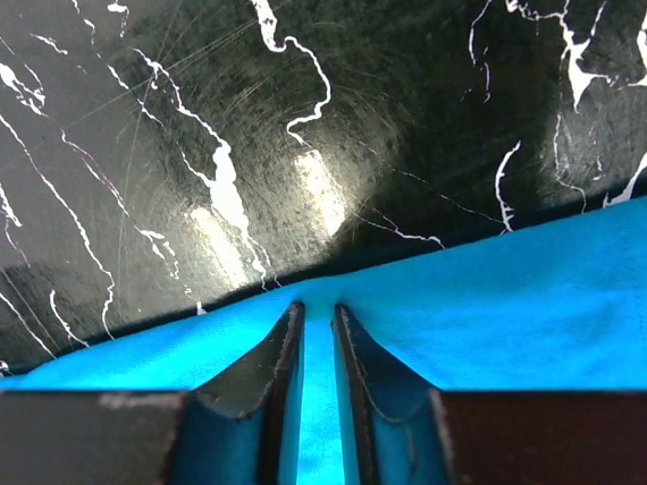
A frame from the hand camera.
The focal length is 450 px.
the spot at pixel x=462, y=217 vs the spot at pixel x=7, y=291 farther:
spot at pixel x=7, y=291
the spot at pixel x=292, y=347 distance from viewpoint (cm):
10.6
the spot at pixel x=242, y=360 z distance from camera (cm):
9.7
